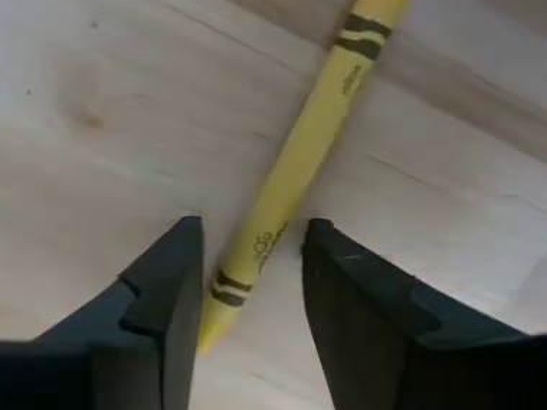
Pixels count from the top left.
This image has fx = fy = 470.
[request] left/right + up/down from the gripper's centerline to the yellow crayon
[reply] The move is 0.4 inches to the right and 1.0 inches up.
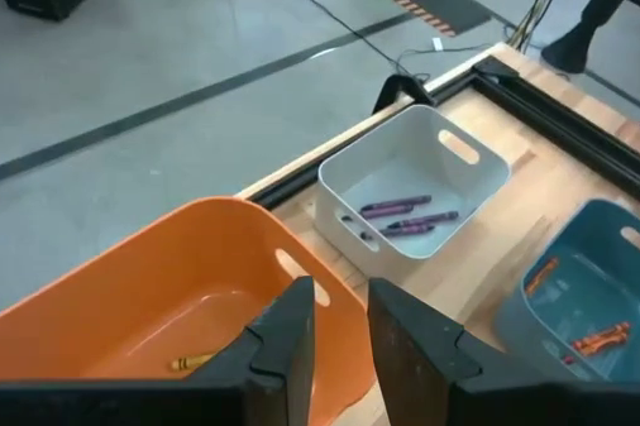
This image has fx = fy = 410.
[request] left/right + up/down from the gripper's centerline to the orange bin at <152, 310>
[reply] The move is 5.7 inches to the left and 5.4 inches down.
